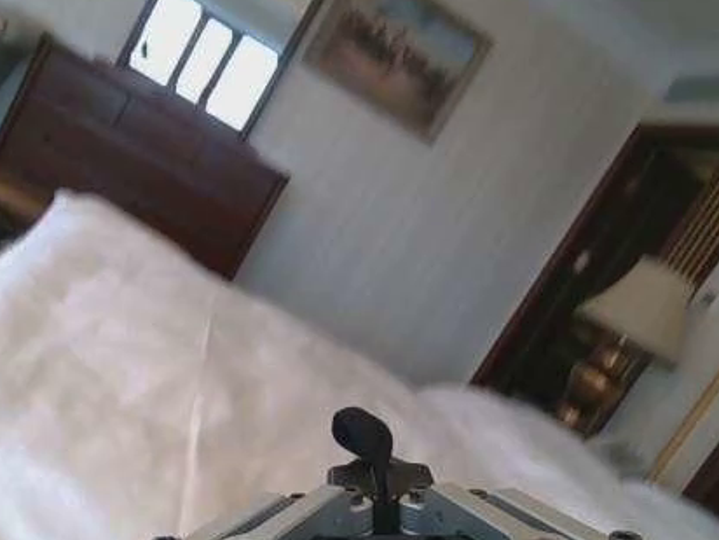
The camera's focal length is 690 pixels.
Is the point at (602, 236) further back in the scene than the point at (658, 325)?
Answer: yes
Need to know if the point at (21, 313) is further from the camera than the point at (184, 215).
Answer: no
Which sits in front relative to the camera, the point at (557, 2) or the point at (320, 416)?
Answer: point at (320, 416)
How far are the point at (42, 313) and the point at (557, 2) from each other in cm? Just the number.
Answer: 348
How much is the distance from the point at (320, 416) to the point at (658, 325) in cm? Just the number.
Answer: 188
